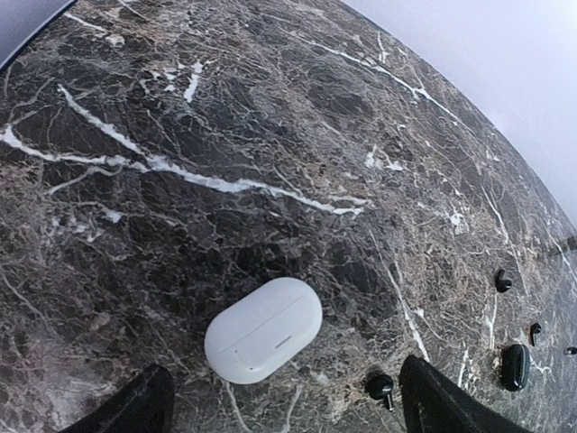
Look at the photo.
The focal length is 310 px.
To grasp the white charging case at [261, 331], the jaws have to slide left.
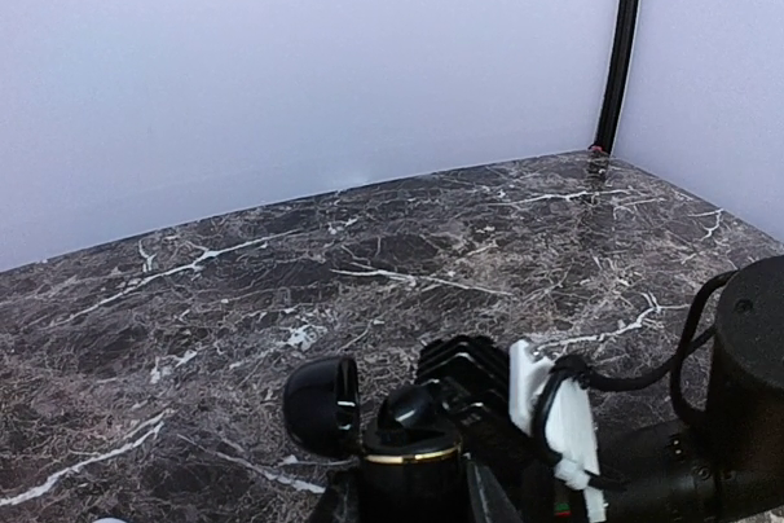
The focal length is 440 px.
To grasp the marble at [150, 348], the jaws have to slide left.
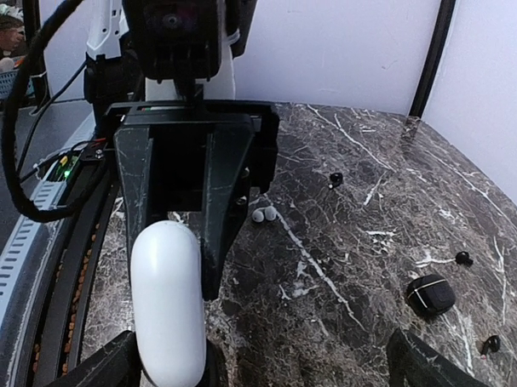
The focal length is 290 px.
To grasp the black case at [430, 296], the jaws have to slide right.
